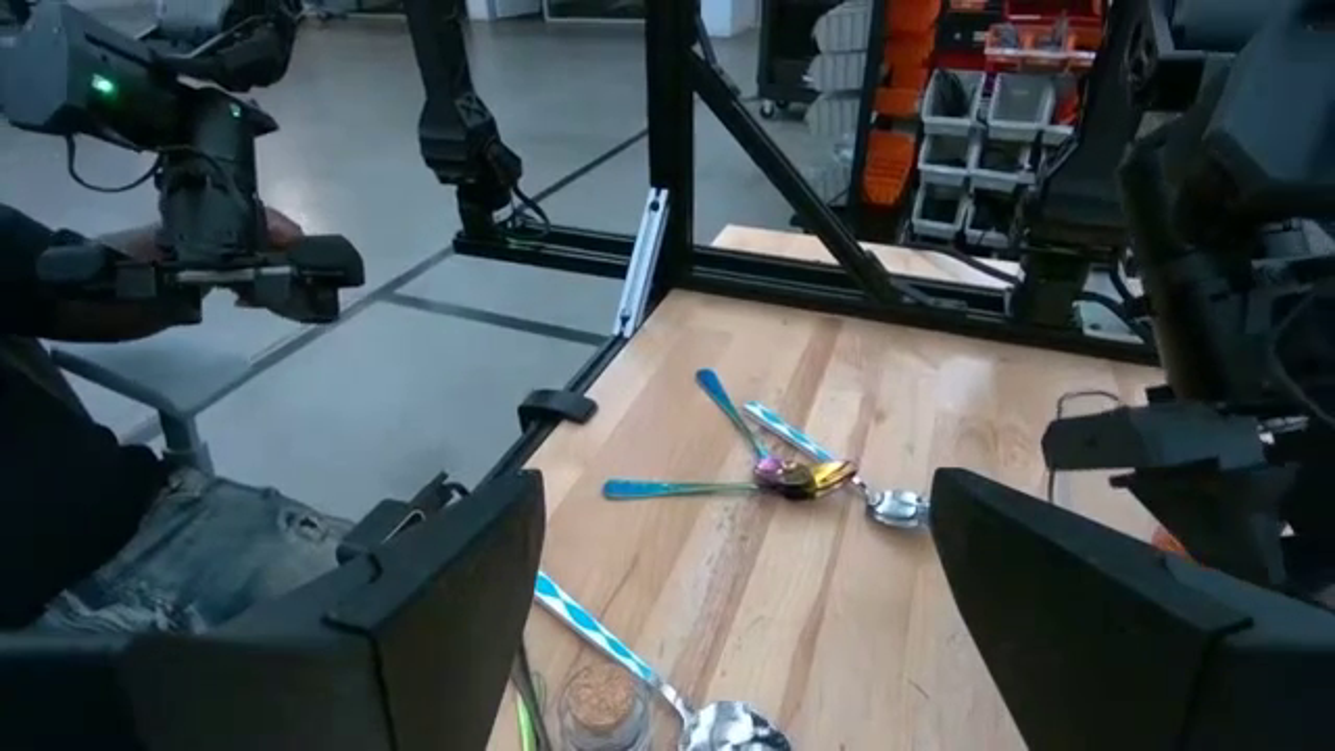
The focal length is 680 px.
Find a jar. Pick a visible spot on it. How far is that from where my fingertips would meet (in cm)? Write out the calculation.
Where the fingertips would meet: at (737, 494), depth ≈ 10.9 cm
Jar: at (605, 697), depth ≈ 34.6 cm
Forward = object depth - fingertip depth = 34.6 - 10.9 = 23.7 cm
Right of the fingertips ≈ -4.4 cm
Down from the fingertips ≈ 14.5 cm
Distance = √(forward² + right² + down²) = √(23.7² + (-4.4)² + 14.5²) = 28.1 cm
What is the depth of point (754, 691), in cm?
34.8
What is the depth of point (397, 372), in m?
2.03
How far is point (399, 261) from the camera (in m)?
2.68
